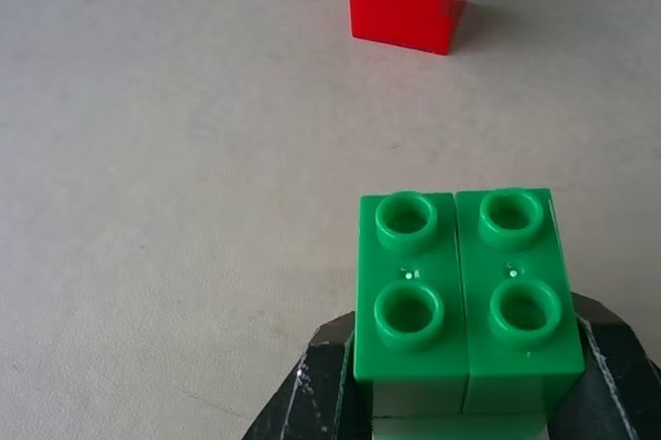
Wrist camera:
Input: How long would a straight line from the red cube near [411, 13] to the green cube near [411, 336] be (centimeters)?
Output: 12 cm.
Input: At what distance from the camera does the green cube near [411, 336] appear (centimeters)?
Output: 7 cm.
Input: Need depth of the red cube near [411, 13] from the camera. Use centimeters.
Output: 15 cm.
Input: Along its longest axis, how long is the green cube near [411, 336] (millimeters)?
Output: 36 mm.
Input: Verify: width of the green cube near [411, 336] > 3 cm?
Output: No.
